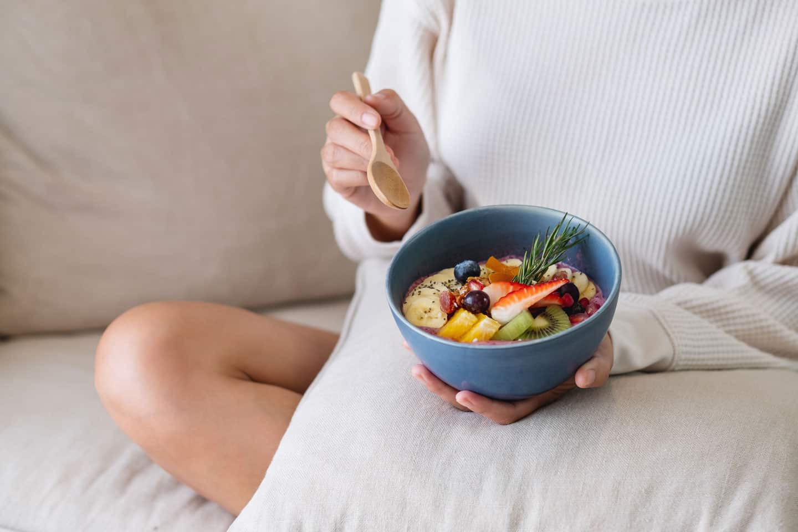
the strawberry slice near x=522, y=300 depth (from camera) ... 0.69 metres
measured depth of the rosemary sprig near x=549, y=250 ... 0.74 metres
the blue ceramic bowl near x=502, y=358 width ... 0.15 metres
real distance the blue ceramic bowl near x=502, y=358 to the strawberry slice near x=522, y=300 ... 0.04 metres
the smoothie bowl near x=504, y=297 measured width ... 0.15 metres
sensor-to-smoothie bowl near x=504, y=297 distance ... 0.70 metres
